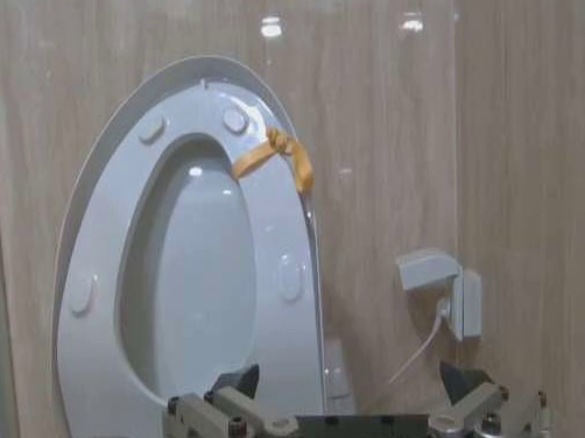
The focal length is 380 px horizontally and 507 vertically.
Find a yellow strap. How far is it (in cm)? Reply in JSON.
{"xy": [282, 143], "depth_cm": 52.9}
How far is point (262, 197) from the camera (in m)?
0.525
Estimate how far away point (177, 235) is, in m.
0.586
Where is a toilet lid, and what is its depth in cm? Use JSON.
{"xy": [187, 265], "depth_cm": 58.2}
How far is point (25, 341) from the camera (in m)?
0.817
